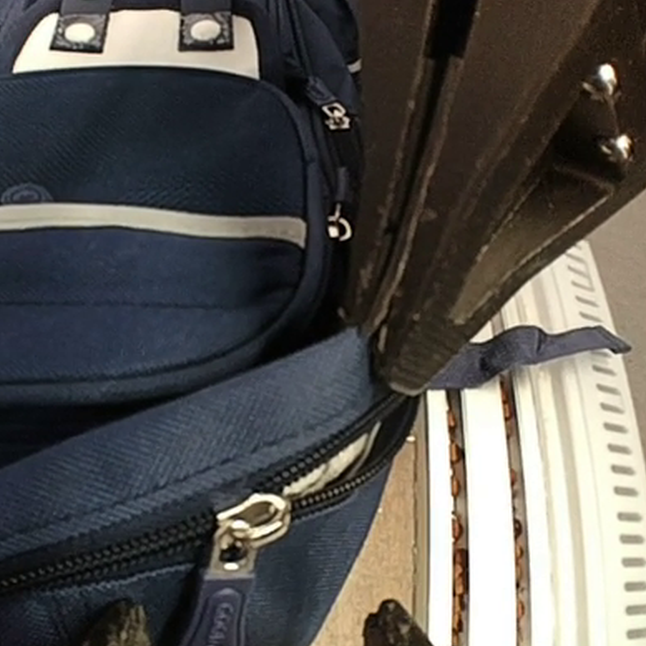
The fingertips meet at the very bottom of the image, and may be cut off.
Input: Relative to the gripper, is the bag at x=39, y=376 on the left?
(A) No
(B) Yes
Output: (B) Yes
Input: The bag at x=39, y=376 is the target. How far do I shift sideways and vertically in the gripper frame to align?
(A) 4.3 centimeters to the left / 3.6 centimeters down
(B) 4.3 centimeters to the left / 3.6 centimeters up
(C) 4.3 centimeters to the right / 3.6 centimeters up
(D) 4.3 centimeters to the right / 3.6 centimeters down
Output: (B) 4.3 centimeters to the left / 3.6 centimeters up
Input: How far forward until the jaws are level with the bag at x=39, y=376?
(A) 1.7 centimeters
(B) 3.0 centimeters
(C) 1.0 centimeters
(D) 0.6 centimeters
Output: (B) 3.0 centimeters
